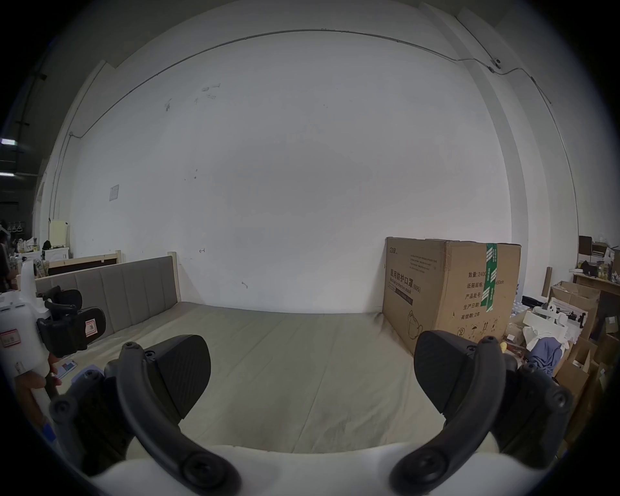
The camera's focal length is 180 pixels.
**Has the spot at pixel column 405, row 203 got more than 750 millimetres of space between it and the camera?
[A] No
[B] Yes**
B

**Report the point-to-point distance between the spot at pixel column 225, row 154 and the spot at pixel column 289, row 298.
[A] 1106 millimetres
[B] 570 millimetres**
A

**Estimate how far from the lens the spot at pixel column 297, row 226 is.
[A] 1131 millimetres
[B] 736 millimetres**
A

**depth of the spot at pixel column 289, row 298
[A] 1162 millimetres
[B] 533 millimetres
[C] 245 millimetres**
A

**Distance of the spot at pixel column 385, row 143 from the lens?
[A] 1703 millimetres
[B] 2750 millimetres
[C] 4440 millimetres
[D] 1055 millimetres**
D

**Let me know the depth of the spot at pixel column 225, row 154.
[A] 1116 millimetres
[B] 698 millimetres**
A

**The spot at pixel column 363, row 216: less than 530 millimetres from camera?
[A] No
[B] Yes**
A

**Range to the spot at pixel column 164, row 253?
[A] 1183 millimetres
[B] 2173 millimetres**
A

